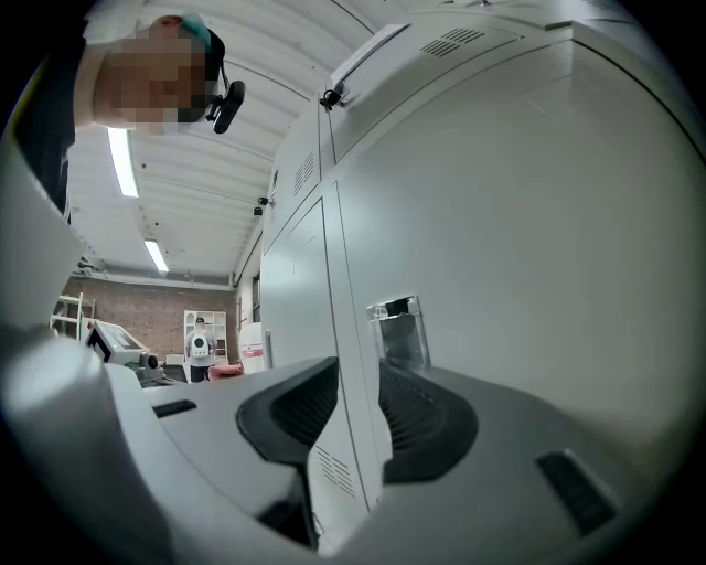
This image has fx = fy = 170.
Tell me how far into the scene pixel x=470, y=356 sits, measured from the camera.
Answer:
~0.071 m
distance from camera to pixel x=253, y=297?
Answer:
~3.585 m
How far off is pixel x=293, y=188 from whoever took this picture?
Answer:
~0.276 m
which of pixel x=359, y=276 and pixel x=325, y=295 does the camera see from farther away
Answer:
Pixel x=325, y=295
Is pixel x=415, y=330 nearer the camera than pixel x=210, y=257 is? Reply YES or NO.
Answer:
YES
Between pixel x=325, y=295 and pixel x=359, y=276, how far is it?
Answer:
~0.048 m
